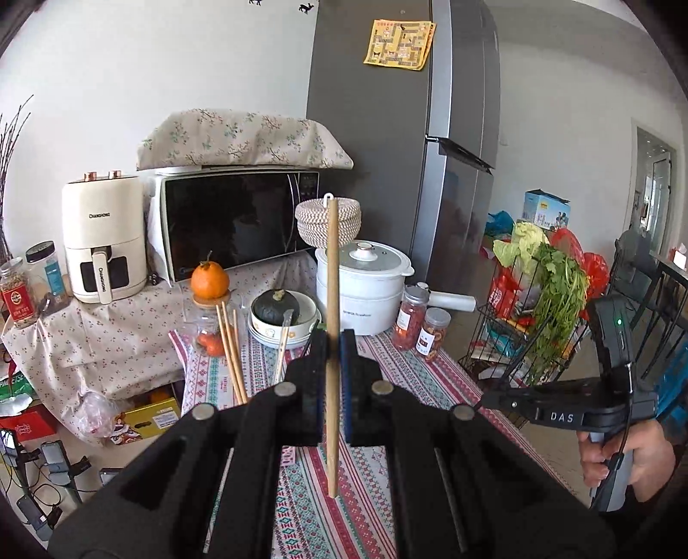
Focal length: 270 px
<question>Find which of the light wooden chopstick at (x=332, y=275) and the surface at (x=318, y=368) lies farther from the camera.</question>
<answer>the light wooden chopstick at (x=332, y=275)</answer>
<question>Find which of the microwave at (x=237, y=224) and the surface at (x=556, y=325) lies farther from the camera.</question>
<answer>the microwave at (x=237, y=224)</answer>
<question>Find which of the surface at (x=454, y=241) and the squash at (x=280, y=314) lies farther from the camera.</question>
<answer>the surface at (x=454, y=241)</answer>
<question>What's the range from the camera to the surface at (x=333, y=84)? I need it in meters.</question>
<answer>0.822 m</answer>
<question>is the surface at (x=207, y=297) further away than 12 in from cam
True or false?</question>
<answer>true</answer>
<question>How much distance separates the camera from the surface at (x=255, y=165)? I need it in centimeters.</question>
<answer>60.4 cm</answer>
